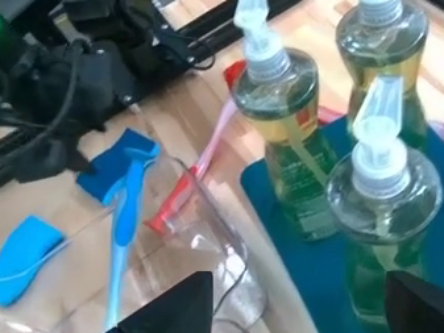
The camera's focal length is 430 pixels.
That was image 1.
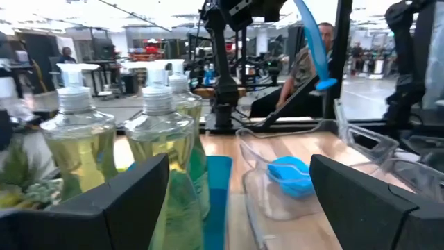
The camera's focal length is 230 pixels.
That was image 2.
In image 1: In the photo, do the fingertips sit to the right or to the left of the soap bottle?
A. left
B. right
A
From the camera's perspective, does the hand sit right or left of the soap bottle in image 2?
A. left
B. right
B
